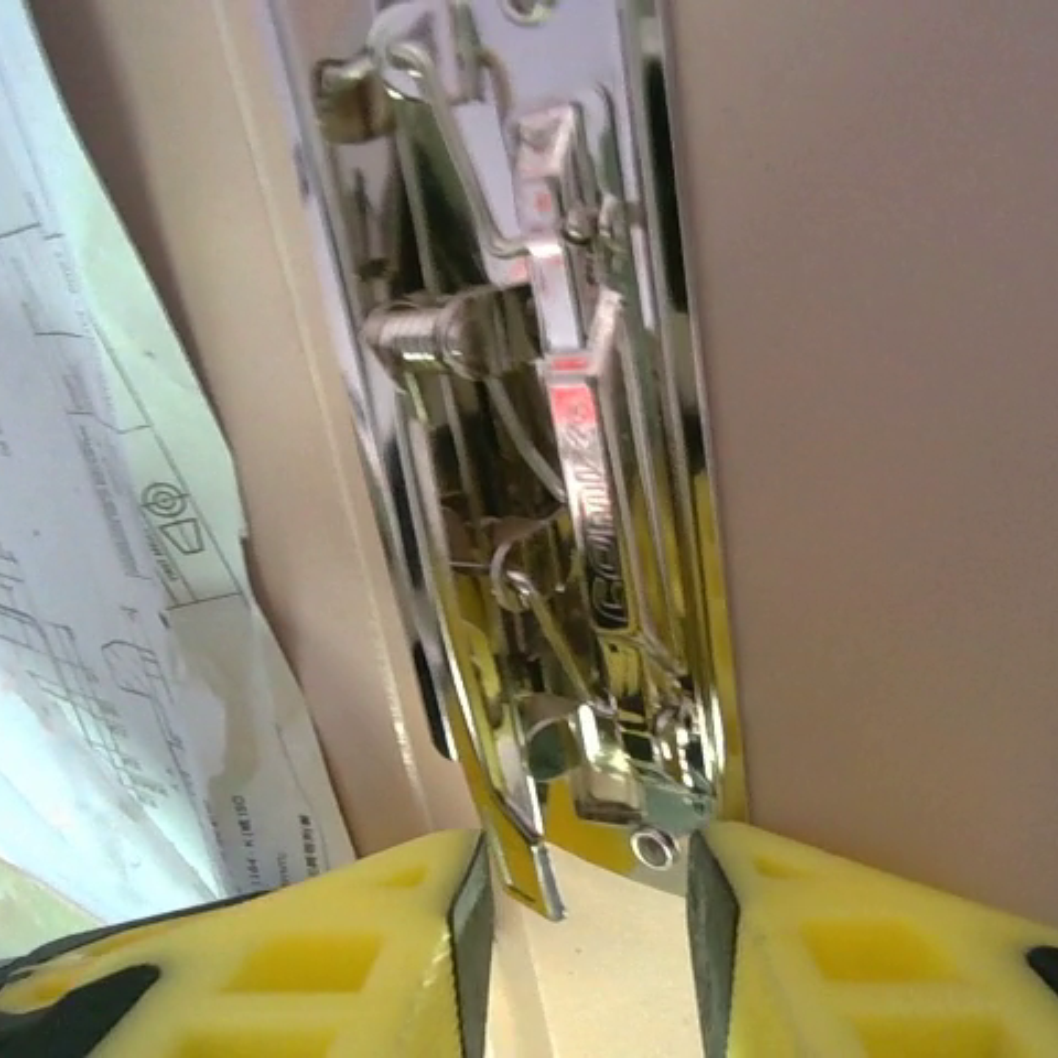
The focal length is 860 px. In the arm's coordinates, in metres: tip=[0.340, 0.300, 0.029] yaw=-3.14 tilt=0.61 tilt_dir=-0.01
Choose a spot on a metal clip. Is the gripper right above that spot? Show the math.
Metal clip: at (565, 508)
Where the gripper would land: (637, 814)
Gap right in the picture ≈ -0.008 m
Gap up in the picture ≈ 0.037 m
Picture right, in the arm's axes = (cos(yaw), sin(yaw)) = (cos(-3.14), sin(-3.14)) = (-1.000, -0.002)
Picture up, in the arm's axes = (-sin(yaw), cos(yaw)) = (0.002, -1.000)
Move = gap right × picture right + gap up × picture up = -0.008 × (-1.000, -0.002) + 0.037 × (0.002, -1.000) = (0.008, -0.037) m
Target = tip + move = (0.340, 0.300) + (0.008, -0.037) = (0.348, 0.263) m
Length of the move = √(0.008² + (-0.037)²) = 0.038 m
Lined up (within 0.02 m)? 0.038 ≥ 0.02, so no
